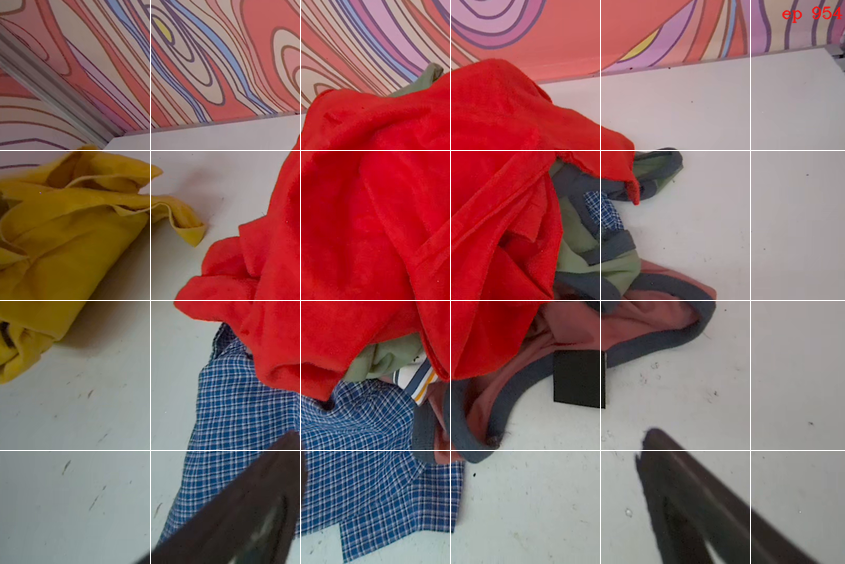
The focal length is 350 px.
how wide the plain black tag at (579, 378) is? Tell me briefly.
Around 1.5 in, I'd say.
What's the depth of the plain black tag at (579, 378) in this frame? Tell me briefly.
About 10.5 in.
